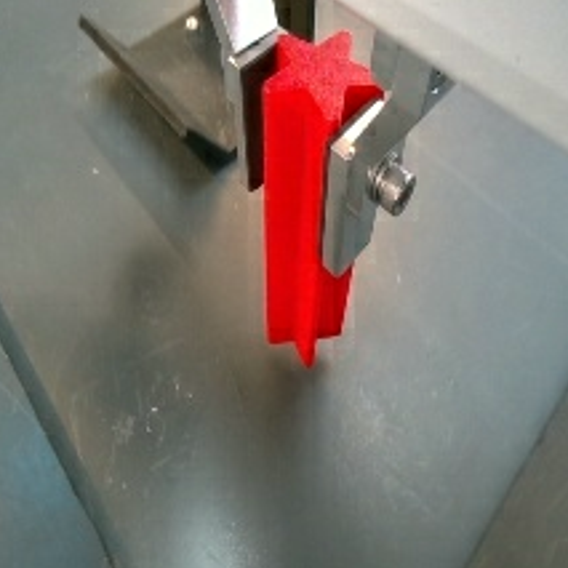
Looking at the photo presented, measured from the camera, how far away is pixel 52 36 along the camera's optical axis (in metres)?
0.332

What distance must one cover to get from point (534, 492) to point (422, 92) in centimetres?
14.3

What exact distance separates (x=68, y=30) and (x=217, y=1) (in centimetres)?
27.6

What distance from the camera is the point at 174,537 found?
0.176 meters

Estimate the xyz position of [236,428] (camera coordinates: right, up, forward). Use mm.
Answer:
(-23, -51, 196)

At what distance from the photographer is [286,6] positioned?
0.885 ft

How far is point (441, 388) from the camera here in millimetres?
204

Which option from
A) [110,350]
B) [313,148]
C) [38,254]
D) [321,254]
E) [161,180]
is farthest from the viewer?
[161,180]

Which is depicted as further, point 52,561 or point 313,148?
point 52,561

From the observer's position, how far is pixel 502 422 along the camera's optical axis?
0.645ft

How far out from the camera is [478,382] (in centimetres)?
20.6

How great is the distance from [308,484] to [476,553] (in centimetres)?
7.3

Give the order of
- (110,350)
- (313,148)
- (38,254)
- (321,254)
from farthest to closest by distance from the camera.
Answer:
(38,254), (110,350), (321,254), (313,148)

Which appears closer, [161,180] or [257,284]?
[257,284]

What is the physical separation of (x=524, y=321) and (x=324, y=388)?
112mm

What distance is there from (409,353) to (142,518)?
0.456 ft

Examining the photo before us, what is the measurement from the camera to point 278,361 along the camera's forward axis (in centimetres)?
21.1

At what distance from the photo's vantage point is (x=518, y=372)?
20.8cm

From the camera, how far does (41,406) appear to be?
200 millimetres

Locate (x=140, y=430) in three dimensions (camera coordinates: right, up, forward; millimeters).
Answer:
(-68, -52, 195)

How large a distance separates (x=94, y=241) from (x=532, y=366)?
24.4 centimetres

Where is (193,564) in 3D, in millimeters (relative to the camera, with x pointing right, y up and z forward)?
(-38, -87, 171)

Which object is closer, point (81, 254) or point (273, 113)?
point (273, 113)
